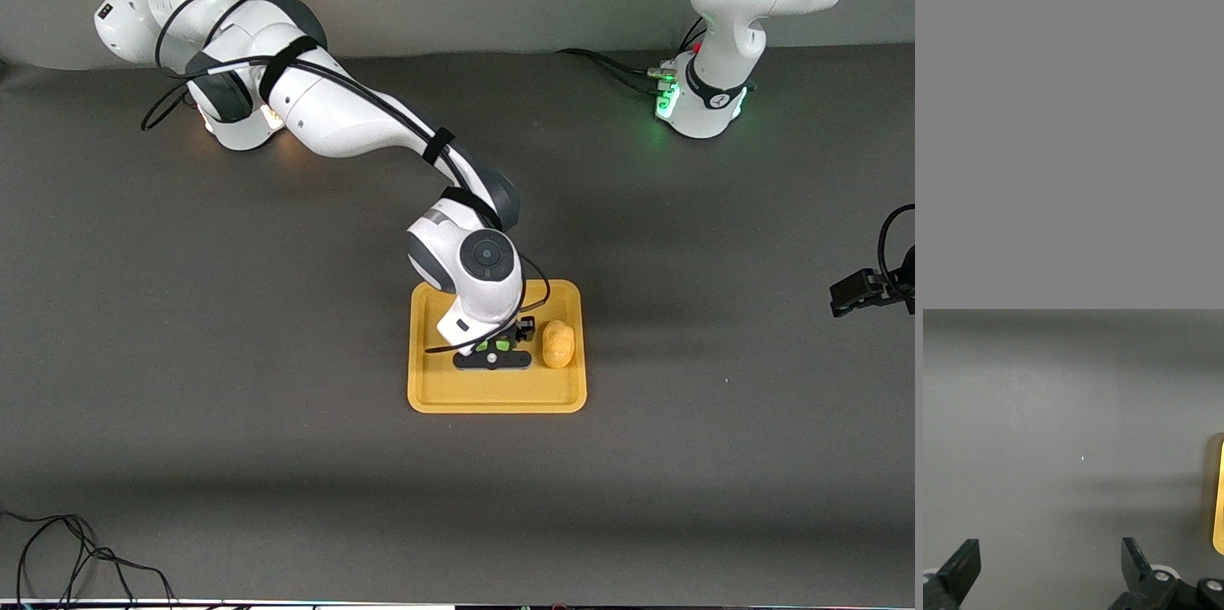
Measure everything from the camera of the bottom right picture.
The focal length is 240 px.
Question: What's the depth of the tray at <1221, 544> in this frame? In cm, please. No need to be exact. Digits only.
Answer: 51

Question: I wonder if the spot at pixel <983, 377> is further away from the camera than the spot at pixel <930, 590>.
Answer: Yep.

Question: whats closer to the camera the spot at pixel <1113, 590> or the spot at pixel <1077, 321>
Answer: spot at pixel <1077, 321>

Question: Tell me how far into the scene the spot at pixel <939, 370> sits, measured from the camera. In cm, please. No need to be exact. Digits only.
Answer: 49

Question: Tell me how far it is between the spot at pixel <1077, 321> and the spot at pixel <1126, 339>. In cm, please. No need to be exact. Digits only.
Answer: 10

